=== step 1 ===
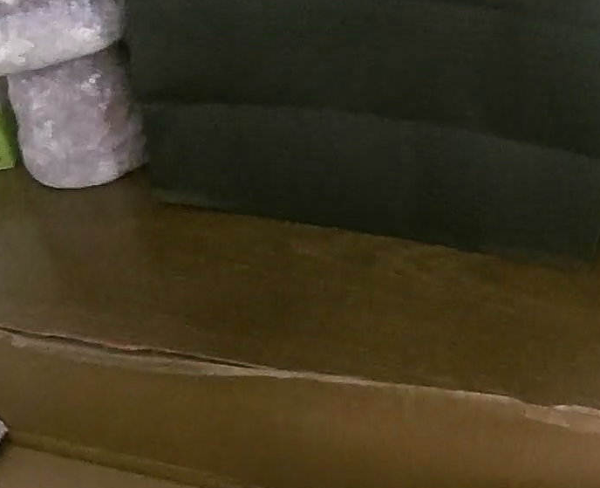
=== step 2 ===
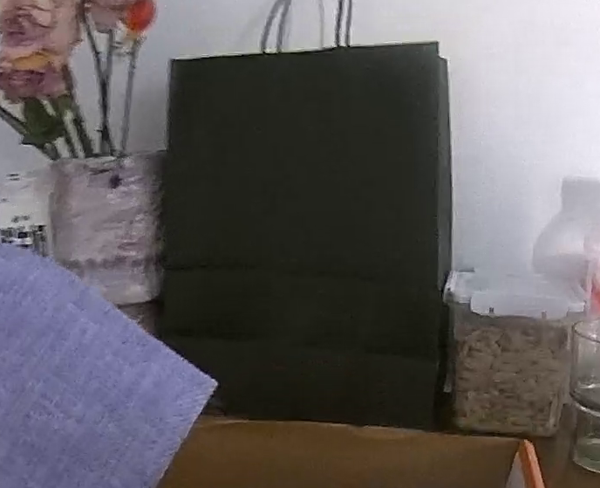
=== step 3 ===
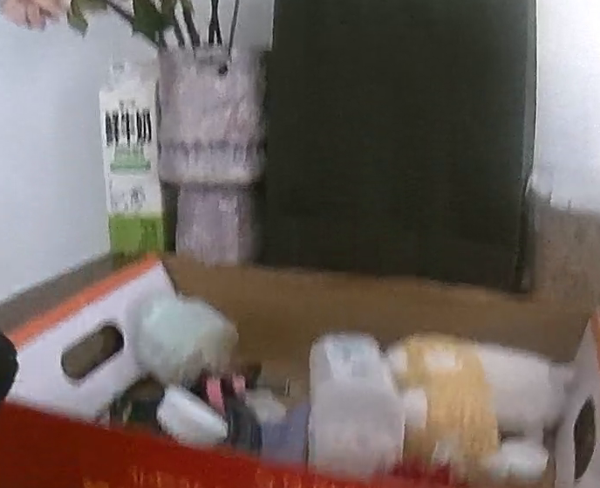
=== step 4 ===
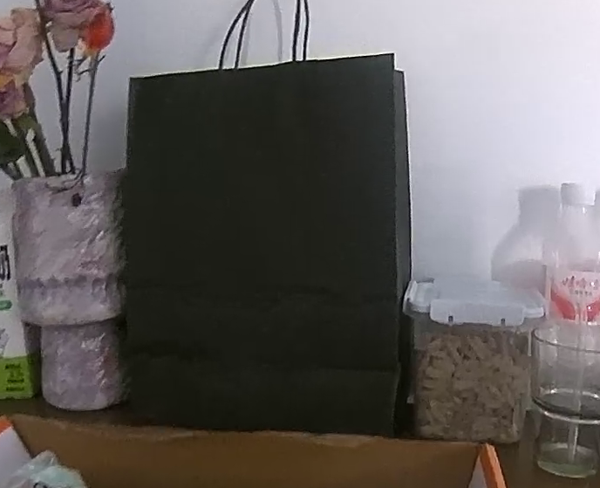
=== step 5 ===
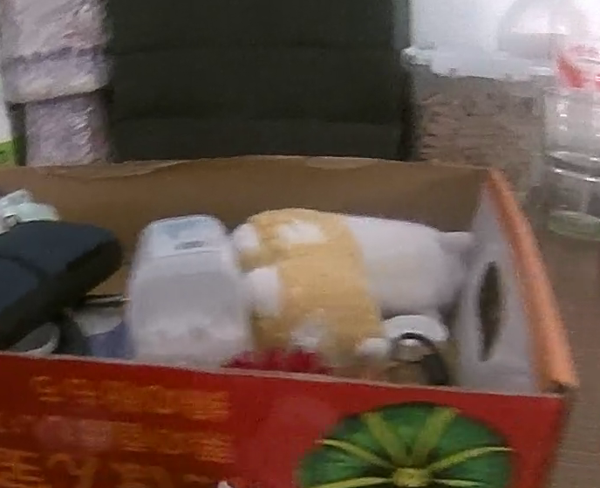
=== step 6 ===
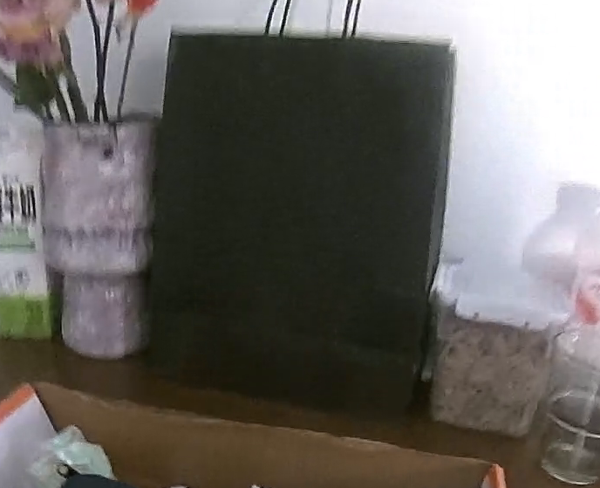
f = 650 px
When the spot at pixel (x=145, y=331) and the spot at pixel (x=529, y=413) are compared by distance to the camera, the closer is the spot at pixel (x=529, y=413).
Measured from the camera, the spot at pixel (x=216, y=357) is 0.60 metres away.
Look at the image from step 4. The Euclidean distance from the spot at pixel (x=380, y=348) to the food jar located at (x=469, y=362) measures 0.08 metres.
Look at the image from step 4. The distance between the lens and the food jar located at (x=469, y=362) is 0.52 metres.
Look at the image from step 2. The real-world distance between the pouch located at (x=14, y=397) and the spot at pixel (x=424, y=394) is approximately 0.41 metres.
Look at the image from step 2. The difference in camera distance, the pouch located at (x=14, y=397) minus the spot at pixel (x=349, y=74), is -0.35 metres.
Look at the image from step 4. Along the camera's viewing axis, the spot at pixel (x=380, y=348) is 0.53 metres out.
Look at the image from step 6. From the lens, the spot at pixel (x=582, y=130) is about 0.57 metres away.
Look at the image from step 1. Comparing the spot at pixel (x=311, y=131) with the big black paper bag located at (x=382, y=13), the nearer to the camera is the big black paper bag located at (x=382, y=13).
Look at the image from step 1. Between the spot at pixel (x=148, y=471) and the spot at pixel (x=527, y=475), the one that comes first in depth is the spot at pixel (x=527, y=475).
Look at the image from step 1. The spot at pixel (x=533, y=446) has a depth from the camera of 0.16 metres.
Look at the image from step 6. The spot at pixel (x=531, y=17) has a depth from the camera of 0.56 metres.
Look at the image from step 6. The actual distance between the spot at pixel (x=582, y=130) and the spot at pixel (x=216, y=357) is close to 0.41 metres.
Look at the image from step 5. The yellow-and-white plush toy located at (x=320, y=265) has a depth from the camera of 0.27 metres.
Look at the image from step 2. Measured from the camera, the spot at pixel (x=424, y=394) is 0.53 metres away.
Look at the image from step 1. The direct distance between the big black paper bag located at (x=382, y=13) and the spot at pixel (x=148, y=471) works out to 0.22 metres.
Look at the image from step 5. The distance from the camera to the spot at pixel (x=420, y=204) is 0.37 metres.
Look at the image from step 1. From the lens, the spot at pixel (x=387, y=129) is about 0.31 metres away.
